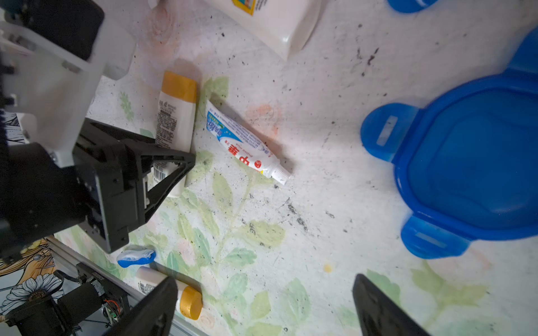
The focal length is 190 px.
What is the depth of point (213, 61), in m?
0.18
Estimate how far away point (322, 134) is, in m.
0.15
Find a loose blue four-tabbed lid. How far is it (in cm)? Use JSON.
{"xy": [465, 163], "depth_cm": 11.1}
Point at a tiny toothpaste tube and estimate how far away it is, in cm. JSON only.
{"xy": [244, 142], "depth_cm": 16.8}
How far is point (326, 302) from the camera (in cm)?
18.1
